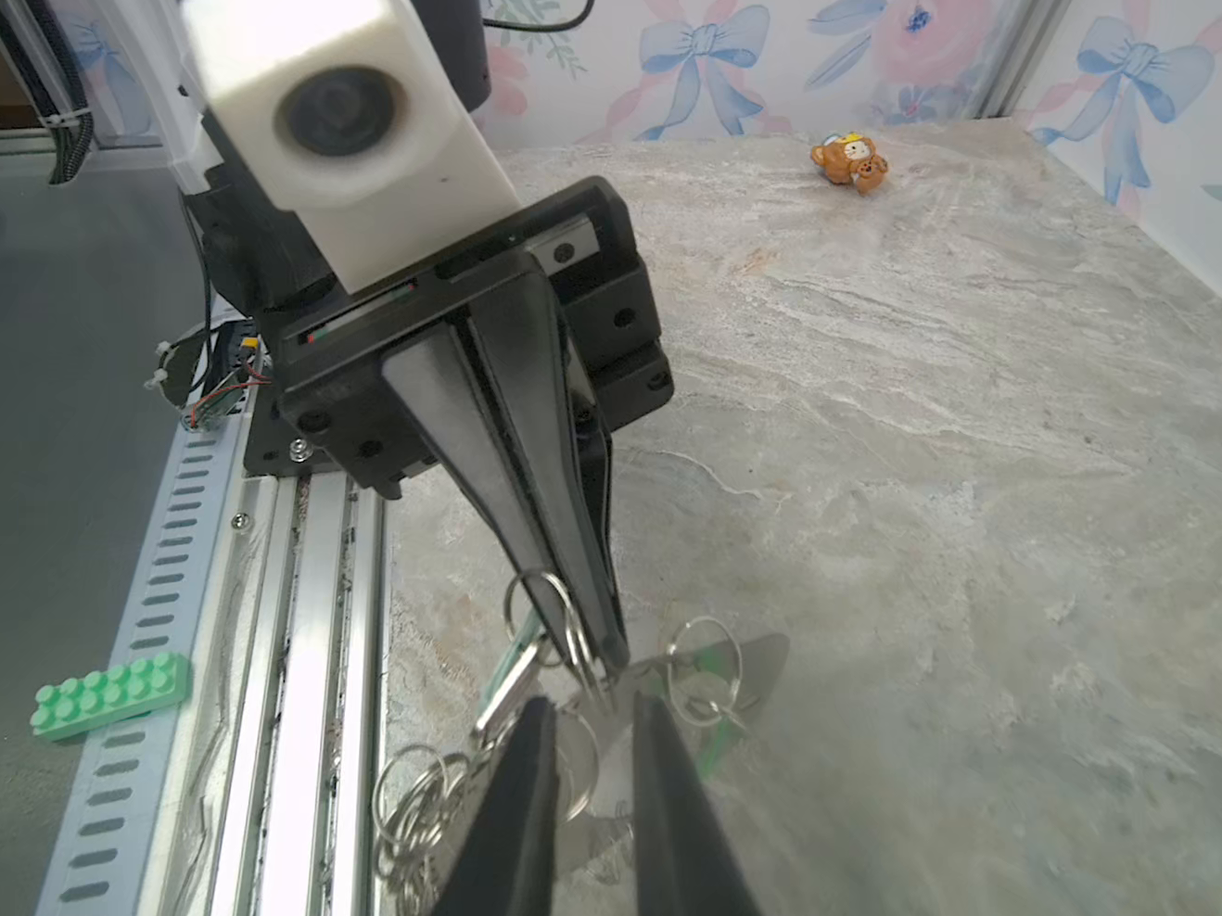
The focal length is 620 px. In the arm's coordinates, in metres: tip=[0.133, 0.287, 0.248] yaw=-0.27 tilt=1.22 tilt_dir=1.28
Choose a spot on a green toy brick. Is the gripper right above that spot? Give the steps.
Green toy brick: at (109, 693)
Spot straight below the gripper: (568, 911)
Error right in the picture ≈ -0.222 m
Error up in the picture ≈ 0.071 m
Picture right, in the arm's axes = (cos(yaw), sin(yaw)) = (cos(-0.27), sin(-0.27)) = (0.964, -0.267)
Picture up, in the arm's axes = (-sin(yaw), cos(yaw)) = (0.267, 0.964)
Move = error right * picture right + error up * picture up = -0.222 * (0.964, -0.267) + 0.071 * (0.267, 0.964) = (-0.195, 0.128) m
New position = tip + move = (0.133, 0.287) + (-0.195, 0.128) = (-0.062, 0.415) m
Length of the move = sqrt((-0.195)^2 + 0.128^2) = 0.233 m
Lined up (within 0.02 m)? 0.233 >= 0.02, so no
